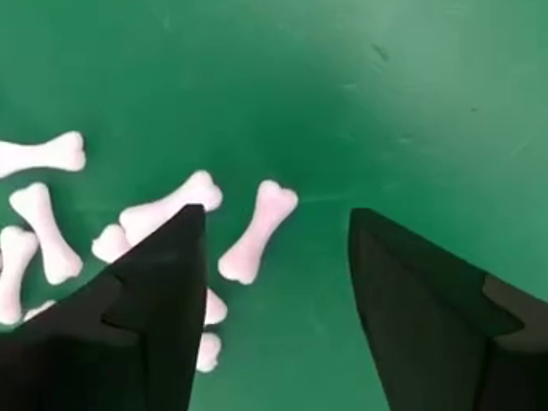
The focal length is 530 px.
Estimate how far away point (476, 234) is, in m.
0.116
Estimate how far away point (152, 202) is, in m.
0.125
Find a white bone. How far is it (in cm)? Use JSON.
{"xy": [258, 231], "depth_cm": 12.2}
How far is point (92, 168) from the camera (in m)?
0.127
